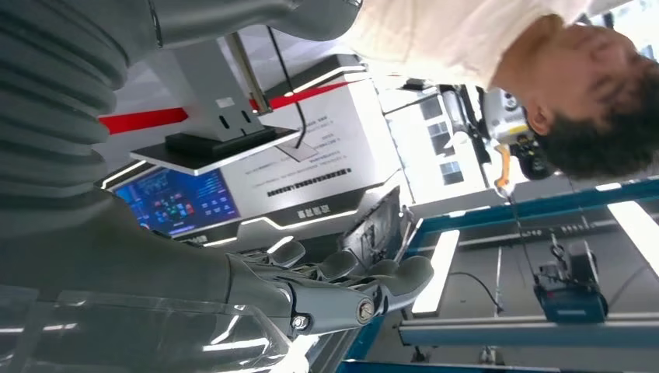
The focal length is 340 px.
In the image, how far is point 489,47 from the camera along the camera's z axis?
617 millimetres

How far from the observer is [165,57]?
0.995 metres

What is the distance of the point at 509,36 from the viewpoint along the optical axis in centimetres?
60.8

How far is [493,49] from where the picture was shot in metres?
0.620

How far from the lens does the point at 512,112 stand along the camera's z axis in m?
1.488
